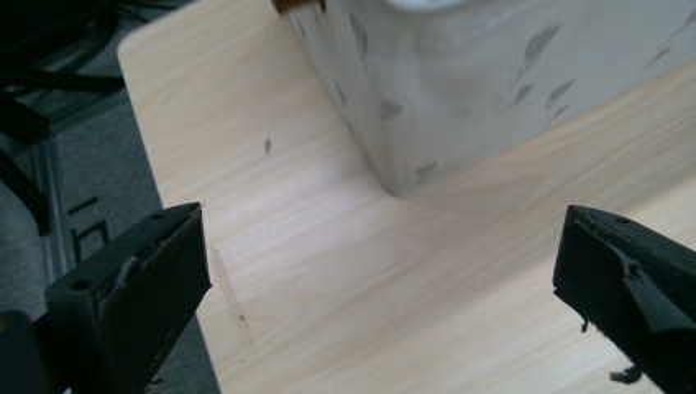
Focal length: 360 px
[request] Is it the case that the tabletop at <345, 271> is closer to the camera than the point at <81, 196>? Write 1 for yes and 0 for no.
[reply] 1
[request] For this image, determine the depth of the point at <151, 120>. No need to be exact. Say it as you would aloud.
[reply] thirty-six centimetres
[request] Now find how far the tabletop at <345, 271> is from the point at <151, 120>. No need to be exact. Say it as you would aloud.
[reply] twenty-six centimetres
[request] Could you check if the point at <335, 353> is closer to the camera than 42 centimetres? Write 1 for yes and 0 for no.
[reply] 1
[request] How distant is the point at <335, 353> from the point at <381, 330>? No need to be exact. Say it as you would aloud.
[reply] four centimetres
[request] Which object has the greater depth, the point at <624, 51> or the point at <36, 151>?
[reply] the point at <36, 151>
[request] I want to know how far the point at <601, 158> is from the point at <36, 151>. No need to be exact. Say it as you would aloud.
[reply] one hundred fifty-six centimetres
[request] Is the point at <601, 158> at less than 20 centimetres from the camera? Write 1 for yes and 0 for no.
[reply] 0
